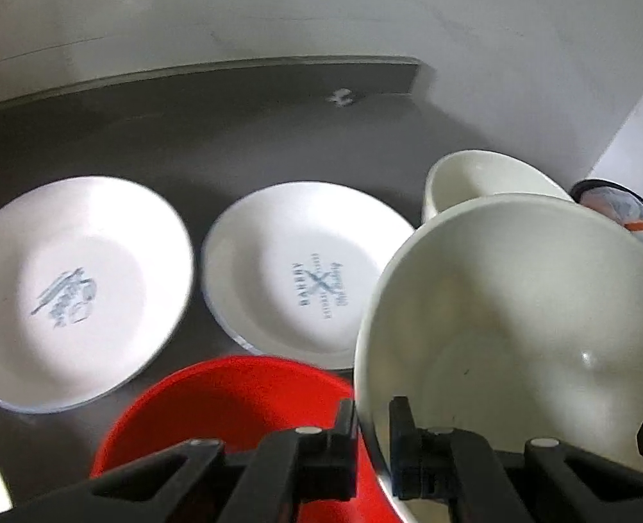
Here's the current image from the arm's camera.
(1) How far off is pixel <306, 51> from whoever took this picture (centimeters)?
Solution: 50.7
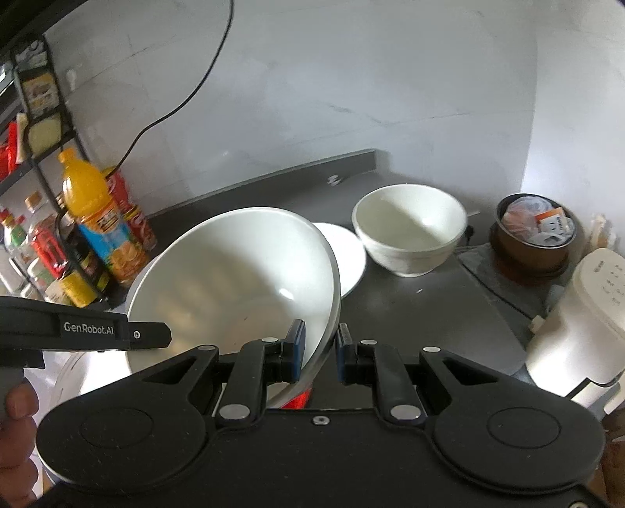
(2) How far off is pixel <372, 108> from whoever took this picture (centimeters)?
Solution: 54.5
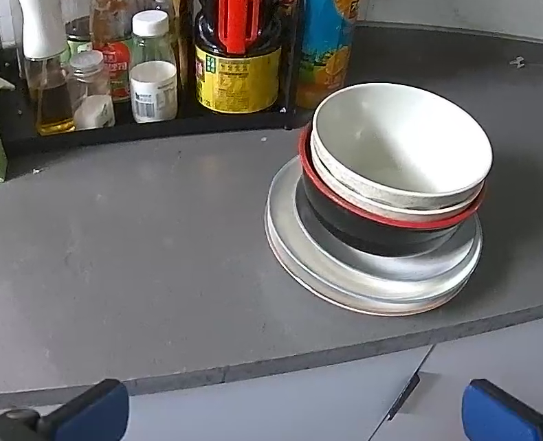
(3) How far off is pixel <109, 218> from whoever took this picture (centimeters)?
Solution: 49.7
